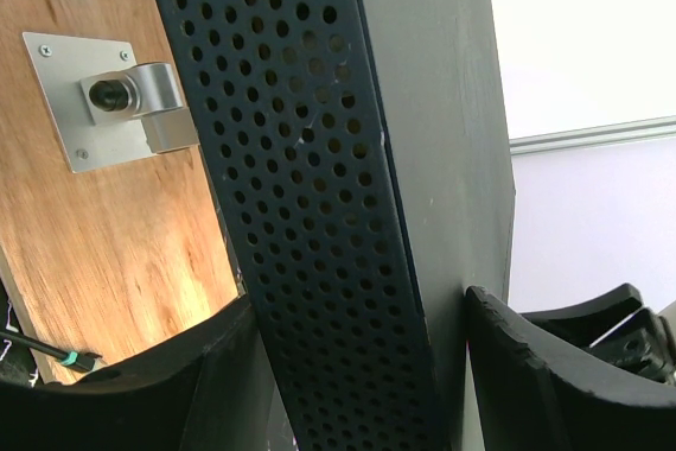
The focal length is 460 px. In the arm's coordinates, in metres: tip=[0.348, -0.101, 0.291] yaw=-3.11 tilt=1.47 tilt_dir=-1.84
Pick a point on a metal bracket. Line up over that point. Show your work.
Metal bracket: pixel (120, 112)
Where the gripper would land: (375, 297)
Offset right in the image ≈ 0.073 m (as if seen from straight overhead; perspective puts the point's pixel left of the landing spot)
Offset up in the image ≈ 0.181 m
Image right, in the arm's axes = (cos(yaw), sin(yaw)) = (cos(-3.11), sin(-3.11)) = (-1.000, -0.032)
Image up, in the arm's axes = (-sin(yaw), cos(yaw)) = (0.032, -1.000)
Move = offset right · image right + offset up · image up = 0.073 · (-1.000, -0.032) + 0.181 · (0.032, -1.000) = (-0.067, -0.183) m
Target = tip + move = (0.348, -0.101) + (-0.067, -0.183) = (0.281, -0.284) m
Distance to move = √((-0.067)² + (-0.183)²) = 0.195 m
Already lined up (within 0.02 m)? 0.195 ≥ 0.02, so no
